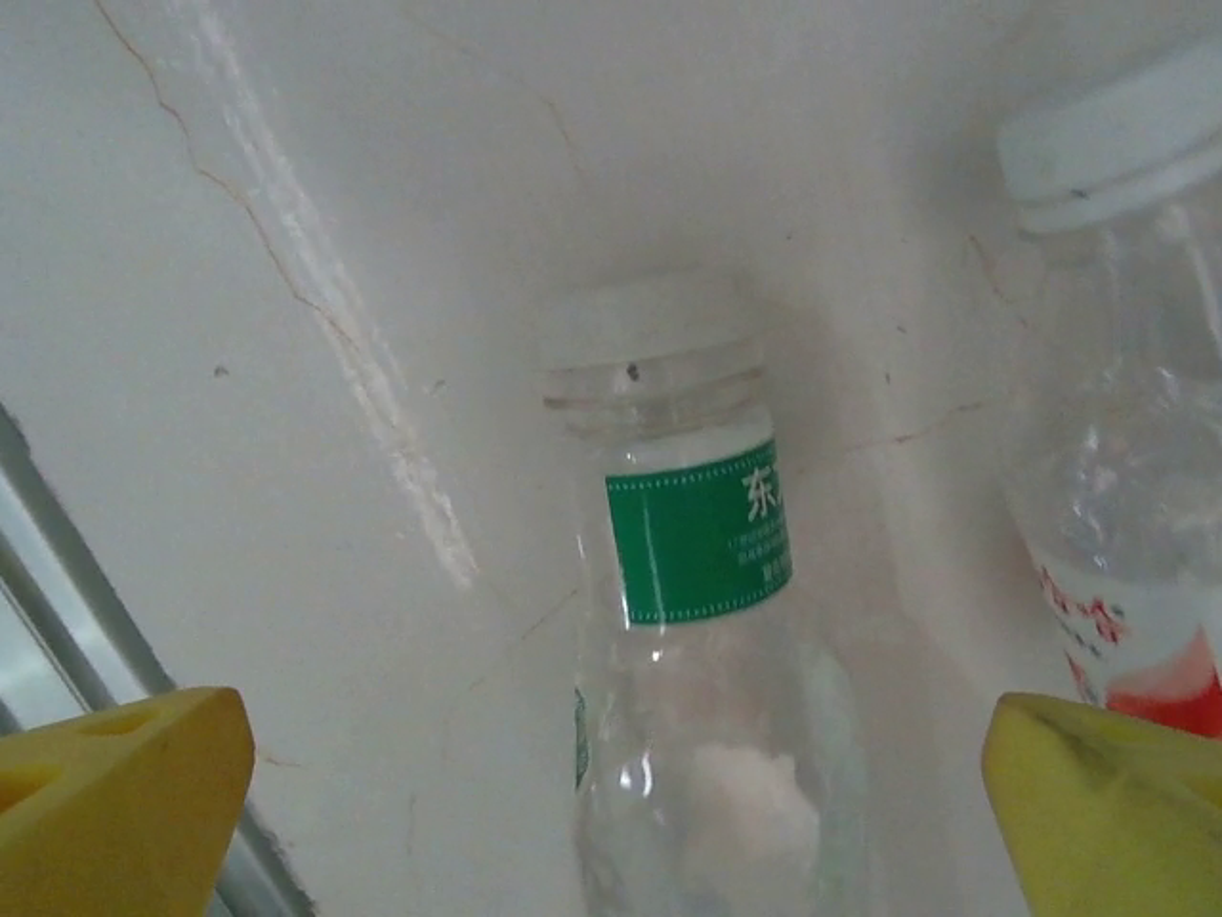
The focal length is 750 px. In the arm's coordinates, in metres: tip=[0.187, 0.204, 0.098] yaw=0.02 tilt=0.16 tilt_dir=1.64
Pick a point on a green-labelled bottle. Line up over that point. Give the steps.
Green-labelled bottle: at (688, 631)
Going straight down, the gripper lands at: (619, 596)
Error right in the picture ≈ 0.012 m
Error up in the picture ≈ -0.006 m
Picture right, in the arm's axes = (cos(yaw), sin(yaw)) = (cos(0.02), sin(0.02)) = (1.000, 0.020)
Picture up, in the arm's axes = (-sin(yaw), cos(yaw)) = (-0.020, 1.000)
Move = error right × picture right + error up × picture up = 0.012 × (1.000, 0.020) + (-0.006) × (-0.020, 1.000) = (0.012, -0.006) m
New position = tip + move = (0.187, 0.204) + (0.012, -0.006) = (0.199, 0.198) m
Length of the move = √(0.012² + (-0.006)²) = 0.013 m
Lined up before moving (within 0.02 m)? 0.013 < 0.02, so yes
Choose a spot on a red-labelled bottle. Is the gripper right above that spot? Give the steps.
Red-labelled bottle: at (1127, 421)
Going straight down, the gripper lands at: (619, 596)
Error right in the picture ≈ 0.108 m
Error up in the picture ≈ 0.021 m
Picture right, in the arm's axes = (cos(yaw), sin(yaw)) = (cos(0.02), sin(0.02)) = (1.000, 0.020)
Picture up, in the arm's axes = (-sin(yaw), cos(yaw)) = (-0.020, 1.000)
Move = error right × picture right + error up × picture up = 0.108 × (1.000, 0.020) + 0.021 × (-0.020, 1.000) = (0.108, 0.023) m
New position = tip + move = (0.187, 0.204) + (0.108, 0.023) = (0.295, 0.227) m
Length of the move = √(0.108² + 0.023²) = 0.110 m
Lined up (within 0.02 m)? 0.110 ≥ 0.02, so no
